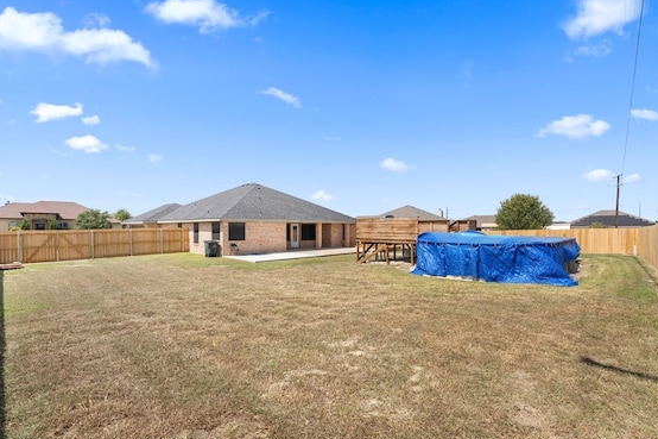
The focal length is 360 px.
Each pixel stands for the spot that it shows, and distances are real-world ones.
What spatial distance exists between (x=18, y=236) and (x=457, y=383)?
23.7m

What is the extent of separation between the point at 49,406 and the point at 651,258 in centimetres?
2531

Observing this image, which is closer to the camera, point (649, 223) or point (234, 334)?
point (234, 334)

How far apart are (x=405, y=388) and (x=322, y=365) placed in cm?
133

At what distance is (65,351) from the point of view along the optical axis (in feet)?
19.7

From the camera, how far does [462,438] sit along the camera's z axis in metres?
3.45

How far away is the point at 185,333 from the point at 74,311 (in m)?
3.86

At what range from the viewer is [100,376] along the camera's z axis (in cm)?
504

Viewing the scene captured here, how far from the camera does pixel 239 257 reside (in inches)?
873

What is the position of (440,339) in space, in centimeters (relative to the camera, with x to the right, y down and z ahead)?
(207, 224, 653)

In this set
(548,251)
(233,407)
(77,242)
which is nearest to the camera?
(233,407)

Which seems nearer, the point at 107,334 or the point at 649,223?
the point at 107,334

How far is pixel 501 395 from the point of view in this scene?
14.2ft

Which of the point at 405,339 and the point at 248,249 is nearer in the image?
the point at 405,339

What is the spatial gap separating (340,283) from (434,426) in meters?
9.18

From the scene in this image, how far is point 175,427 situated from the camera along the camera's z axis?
12.2ft

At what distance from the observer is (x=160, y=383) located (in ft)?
15.7

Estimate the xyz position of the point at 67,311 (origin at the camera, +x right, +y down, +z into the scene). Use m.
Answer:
(-6.31, 2.23, 8.82)

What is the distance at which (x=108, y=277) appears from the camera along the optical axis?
14.2 m

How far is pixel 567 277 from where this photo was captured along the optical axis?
12.9m

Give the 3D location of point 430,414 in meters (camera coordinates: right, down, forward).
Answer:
(1.14, 2.19, 3.91)

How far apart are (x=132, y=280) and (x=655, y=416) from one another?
48.4 feet

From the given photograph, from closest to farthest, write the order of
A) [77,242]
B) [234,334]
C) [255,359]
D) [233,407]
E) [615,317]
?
1. [233,407]
2. [255,359]
3. [234,334]
4. [615,317]
5. [77,242]
